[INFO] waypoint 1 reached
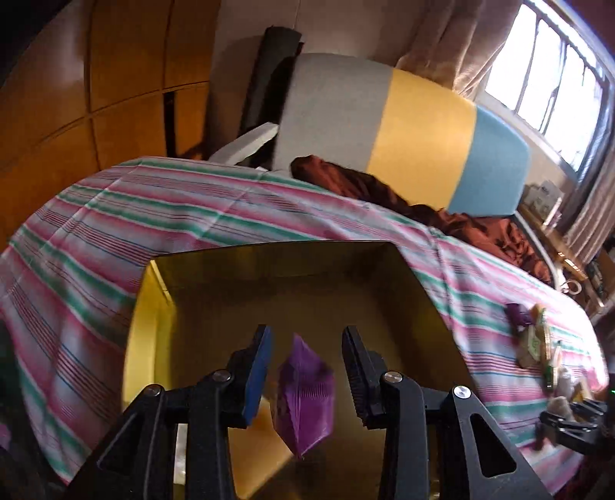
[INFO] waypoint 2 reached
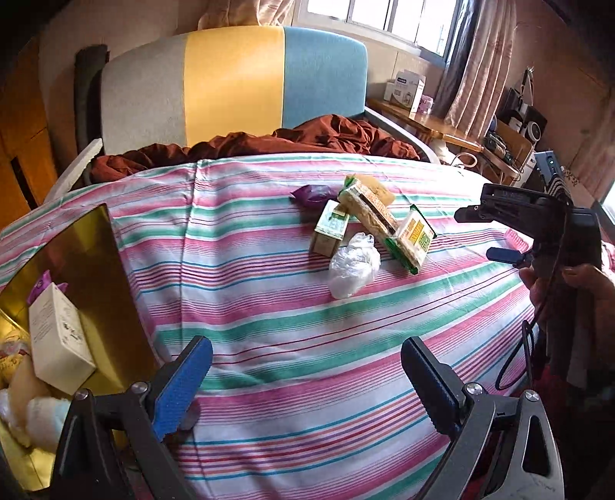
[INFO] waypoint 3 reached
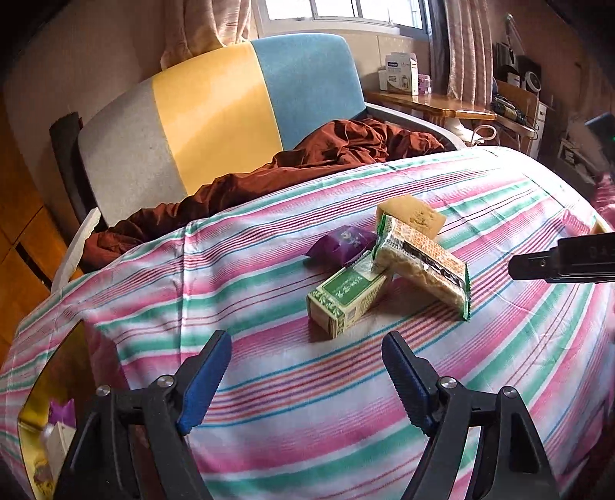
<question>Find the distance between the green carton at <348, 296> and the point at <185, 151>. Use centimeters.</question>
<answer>77.2</answer>
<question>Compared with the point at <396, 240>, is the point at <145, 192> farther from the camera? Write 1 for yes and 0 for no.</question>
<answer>1</answer>
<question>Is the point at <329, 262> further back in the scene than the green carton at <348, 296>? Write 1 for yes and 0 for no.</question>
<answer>1</answer>
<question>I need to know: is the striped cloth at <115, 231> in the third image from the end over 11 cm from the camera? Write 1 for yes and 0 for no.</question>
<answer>1</answer>
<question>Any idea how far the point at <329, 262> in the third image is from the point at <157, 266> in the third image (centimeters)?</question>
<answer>22.1</answer>
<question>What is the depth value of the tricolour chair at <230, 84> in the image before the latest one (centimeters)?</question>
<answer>62.7</answer>
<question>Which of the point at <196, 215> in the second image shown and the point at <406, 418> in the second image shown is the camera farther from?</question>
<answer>point at <196, 215> in the second image shown</answer>
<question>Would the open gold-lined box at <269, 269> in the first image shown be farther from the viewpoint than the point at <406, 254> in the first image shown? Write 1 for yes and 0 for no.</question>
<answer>0</answer>
